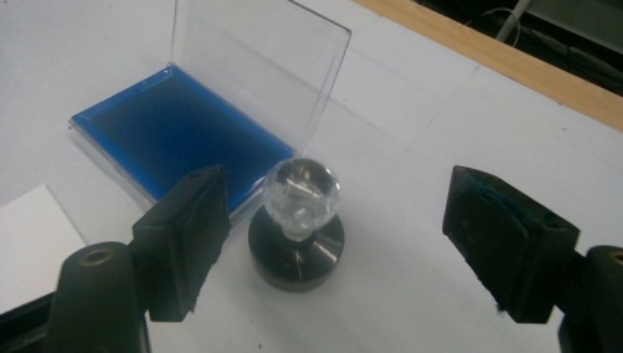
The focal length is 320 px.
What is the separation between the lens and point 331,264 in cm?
16.8

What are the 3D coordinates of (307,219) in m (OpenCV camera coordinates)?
(-0.001, 0.018, 0.133)

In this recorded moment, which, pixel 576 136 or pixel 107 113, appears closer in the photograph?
pixel 107 113

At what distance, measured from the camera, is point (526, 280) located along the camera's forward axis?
69 mm

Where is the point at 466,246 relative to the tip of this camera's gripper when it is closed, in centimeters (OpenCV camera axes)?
(3.4, 1.3, -2.4)

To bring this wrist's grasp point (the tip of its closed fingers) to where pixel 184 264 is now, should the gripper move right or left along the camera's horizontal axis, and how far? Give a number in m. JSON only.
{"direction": "left", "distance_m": 0.037}

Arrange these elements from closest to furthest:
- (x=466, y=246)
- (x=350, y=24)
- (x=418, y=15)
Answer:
(x=466, y=246), (x=350, y=24), (x=418, y=15)

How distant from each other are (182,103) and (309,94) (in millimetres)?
98

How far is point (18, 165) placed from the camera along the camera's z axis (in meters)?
0.21

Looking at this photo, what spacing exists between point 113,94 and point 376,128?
21.2 centimetres

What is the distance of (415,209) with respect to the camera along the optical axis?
0.22 metres

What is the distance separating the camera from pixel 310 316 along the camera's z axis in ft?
0.56

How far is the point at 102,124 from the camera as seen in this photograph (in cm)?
21.6

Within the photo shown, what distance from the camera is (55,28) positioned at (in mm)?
293

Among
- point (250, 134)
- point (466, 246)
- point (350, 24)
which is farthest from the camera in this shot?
point (350, 24)

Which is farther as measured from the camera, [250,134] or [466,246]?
[250,134]

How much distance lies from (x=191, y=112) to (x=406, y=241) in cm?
17.3

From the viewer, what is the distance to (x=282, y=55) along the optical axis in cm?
20.4

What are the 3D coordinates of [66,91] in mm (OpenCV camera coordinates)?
(-193, -67, 250)

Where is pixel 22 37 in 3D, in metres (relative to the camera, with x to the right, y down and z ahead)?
(-0.255, -0.123, 0.282)

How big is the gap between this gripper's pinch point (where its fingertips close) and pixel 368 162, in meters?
0.13

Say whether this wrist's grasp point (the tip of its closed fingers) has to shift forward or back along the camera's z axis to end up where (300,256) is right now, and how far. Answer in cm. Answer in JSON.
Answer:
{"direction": "forward", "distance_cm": 5.3}

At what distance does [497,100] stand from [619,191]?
4.51 inches

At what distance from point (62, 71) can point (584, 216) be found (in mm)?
419

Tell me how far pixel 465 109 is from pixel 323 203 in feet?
0.68

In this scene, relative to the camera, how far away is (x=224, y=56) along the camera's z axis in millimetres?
230

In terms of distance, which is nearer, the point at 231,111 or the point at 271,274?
the point at 271,274
